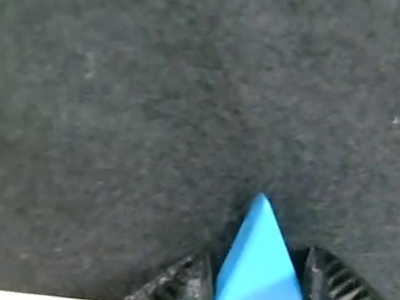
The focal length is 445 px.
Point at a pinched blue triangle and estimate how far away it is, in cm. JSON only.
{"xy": [262, 276], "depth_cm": 12.2}
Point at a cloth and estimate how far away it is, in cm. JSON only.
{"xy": [374, 98], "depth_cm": 11.6}
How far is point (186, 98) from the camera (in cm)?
10.6
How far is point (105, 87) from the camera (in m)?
0.10
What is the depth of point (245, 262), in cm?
12.0
